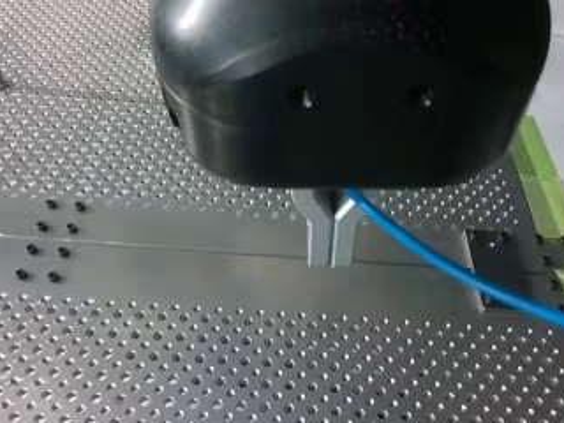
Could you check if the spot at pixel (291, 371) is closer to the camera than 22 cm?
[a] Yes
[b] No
[b] No
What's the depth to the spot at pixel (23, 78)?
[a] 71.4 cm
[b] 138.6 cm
[a] 71.4 cm
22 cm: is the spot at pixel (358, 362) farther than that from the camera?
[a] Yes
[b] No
[a] Yes
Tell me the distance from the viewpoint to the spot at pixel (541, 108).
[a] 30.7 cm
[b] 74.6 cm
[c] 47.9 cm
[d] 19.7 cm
[b] 74.6 cm
